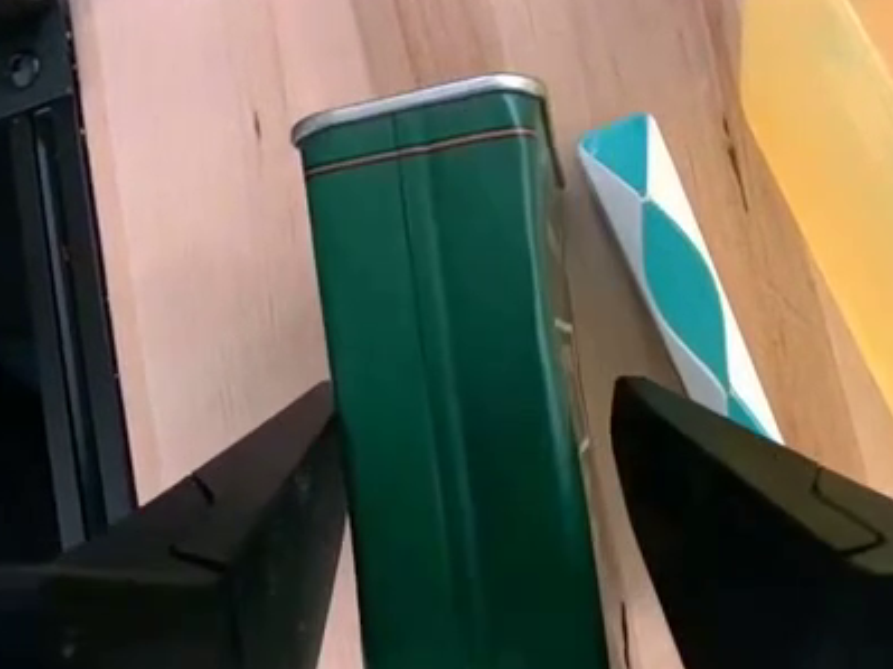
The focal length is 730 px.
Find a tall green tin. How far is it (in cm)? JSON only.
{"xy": [428, 162], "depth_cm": 8.2}
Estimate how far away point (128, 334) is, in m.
0.161
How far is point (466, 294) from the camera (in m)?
0.081
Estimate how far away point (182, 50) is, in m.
0.162
